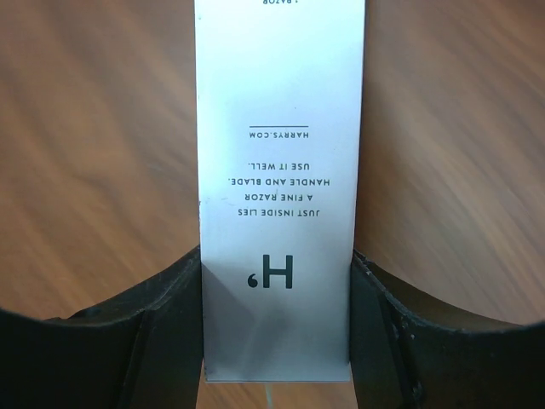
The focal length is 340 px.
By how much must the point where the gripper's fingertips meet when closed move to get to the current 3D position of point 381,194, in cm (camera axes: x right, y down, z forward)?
(4.7, -2.5, 0.1)

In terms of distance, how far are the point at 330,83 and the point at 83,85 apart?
0.437ft

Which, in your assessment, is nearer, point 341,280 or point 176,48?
point 341,280

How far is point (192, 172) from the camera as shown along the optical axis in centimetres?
16.8

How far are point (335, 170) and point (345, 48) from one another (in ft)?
0.133

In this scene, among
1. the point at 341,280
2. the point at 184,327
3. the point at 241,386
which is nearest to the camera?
the point at 184,327

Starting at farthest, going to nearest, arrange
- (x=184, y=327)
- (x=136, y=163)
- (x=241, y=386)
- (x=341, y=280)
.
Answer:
1. (x=241, y=386)
2. (x=136, y=163)
3. (x=341, y=280)
4. (x=184, y=327)

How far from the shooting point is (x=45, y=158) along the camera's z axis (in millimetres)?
186

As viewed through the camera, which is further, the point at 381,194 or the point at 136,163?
the point at 136,163

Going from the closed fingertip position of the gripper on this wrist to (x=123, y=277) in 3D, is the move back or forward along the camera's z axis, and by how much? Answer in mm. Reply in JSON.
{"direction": "forward", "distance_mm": 44}

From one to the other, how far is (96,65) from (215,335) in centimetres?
14.4

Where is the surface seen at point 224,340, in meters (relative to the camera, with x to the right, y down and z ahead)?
(-0.020, 0.047, 0.121)

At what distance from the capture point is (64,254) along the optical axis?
0.655 feet

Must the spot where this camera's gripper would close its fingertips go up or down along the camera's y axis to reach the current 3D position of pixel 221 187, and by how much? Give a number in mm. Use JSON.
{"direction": "up", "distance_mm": 26}

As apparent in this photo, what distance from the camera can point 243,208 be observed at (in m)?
0.118

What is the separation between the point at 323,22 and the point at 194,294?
98 mm

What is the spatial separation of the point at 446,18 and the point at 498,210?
81mm

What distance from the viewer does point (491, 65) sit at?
129 mm

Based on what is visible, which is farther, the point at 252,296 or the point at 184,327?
the point at 252,296

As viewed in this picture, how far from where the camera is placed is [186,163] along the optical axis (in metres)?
0.168

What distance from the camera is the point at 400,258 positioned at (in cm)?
15.6

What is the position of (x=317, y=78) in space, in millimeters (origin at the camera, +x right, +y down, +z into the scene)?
(13, -44, 111)

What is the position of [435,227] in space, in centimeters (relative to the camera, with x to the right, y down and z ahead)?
(7.0, 0.8, 14.9)

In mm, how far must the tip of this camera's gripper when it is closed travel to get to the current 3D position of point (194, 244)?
52

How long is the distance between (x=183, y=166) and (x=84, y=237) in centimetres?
7.9

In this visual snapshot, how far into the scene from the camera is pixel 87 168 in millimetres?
181

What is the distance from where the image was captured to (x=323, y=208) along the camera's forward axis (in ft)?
0.380
